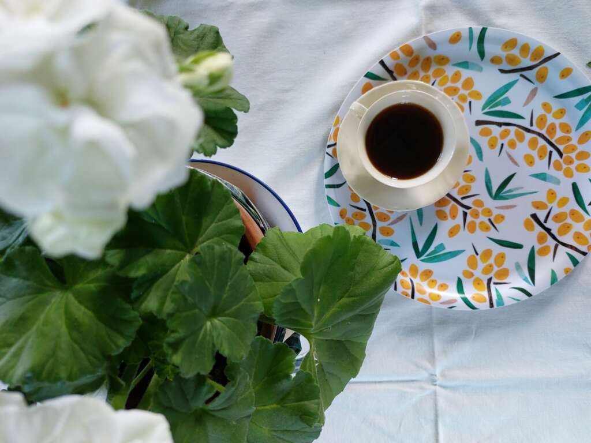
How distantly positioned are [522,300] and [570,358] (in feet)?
0.35

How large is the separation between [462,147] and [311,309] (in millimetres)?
383

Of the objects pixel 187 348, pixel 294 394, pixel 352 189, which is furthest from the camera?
pixel 352 189

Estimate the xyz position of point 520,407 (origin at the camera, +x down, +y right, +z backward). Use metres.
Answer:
(0.26, 0.31, -0.75)

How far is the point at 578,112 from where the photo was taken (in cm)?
72

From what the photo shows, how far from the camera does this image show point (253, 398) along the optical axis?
0.38 metres

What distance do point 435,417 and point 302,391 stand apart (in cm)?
42

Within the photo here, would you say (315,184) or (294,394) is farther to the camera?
(315,184)

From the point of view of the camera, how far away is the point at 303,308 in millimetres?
396

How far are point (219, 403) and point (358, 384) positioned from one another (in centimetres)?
42

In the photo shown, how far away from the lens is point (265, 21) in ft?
2.39

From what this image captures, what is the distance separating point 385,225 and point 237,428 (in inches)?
16.1

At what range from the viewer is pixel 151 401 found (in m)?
0.39

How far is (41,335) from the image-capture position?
330 millimetres

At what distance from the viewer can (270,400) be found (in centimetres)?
42

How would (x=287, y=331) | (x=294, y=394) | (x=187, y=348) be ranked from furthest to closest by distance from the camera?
(x=287, y=331)
(x=294, y=394)
(x=187, y=348)

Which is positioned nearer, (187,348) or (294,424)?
(187,348)

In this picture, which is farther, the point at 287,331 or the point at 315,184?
the point at 315,184

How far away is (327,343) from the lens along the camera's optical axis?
45cm

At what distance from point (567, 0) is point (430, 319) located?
46 centimetres

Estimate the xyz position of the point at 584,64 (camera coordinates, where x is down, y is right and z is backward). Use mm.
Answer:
(-211, 387, -733)

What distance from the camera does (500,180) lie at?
73cm

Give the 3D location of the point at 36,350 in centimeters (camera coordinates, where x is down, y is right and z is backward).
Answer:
(8, -15, -32)
